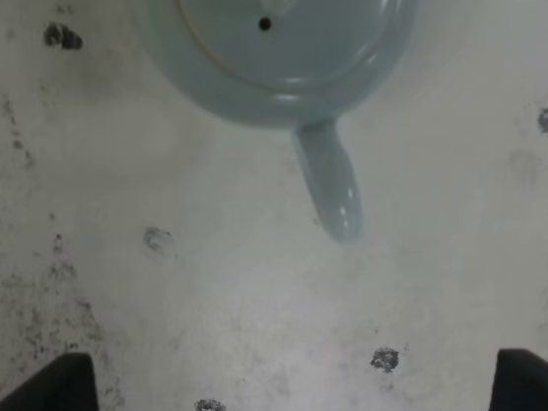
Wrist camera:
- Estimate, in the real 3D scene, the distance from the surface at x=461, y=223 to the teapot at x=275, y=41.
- About 4.9 inches.
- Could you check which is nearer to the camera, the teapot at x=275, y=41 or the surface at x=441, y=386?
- The teapot at x=275, y=41.
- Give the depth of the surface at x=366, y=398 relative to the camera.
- About 9.3 inches.
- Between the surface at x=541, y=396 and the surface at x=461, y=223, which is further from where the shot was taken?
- The surface at x=461, y=223.
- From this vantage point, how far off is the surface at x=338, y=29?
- About 4.9 inches.
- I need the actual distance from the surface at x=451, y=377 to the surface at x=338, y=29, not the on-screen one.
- About 6.5 inches.
